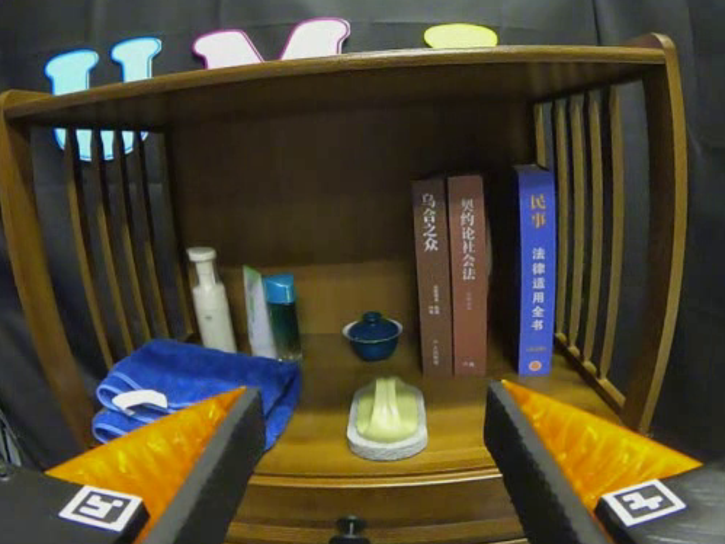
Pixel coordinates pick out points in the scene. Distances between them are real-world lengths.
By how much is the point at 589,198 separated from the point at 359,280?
341 mm

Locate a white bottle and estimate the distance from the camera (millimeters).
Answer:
[212, 298], 582 millimeters

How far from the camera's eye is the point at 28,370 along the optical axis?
1094 millimetres

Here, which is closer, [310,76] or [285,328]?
[310,76]

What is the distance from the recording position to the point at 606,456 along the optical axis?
95 millimetres

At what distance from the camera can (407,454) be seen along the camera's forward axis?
403 millimetres

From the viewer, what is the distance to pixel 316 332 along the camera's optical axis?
2.329ft

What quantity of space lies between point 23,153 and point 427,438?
47.5 cm

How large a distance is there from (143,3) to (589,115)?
3.257 ft

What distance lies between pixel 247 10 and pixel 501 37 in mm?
564

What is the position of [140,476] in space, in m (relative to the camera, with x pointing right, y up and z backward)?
(-0.050, -0.056, -0.092)

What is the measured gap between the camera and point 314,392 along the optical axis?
1.784 feet

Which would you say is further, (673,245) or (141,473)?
(673,245)

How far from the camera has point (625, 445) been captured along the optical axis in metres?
0.096

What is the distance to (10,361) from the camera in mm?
1077

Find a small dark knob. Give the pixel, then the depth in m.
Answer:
(349, 534), 0.368 m

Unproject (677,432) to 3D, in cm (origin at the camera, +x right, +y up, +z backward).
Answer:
(73.2, -47.7, -89.2)

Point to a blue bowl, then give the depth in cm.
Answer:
(372, 336), 59.3 cm

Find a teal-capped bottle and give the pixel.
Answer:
(281,313)

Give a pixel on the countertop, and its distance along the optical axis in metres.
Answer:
(449,437), 0.435 metres

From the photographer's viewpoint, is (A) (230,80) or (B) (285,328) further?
(B) (285,328)

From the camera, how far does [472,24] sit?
86.8cm

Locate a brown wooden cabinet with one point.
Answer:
(336, 240)
